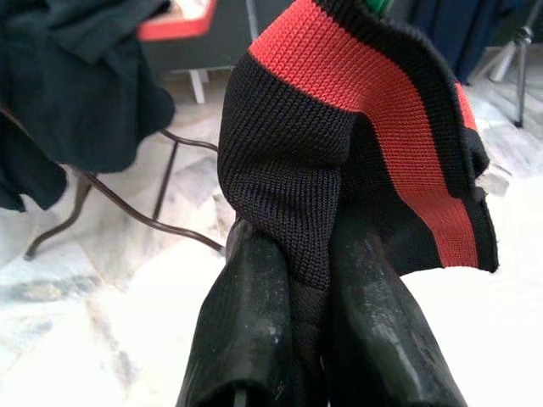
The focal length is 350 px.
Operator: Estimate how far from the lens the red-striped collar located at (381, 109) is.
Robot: 6.9 cm
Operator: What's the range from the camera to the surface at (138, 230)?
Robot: 108.5 cm
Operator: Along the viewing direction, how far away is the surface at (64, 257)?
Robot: 101.0 cm
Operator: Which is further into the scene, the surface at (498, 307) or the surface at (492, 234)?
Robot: the surface at (498, 307)
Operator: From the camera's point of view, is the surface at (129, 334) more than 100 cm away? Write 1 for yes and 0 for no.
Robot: 0
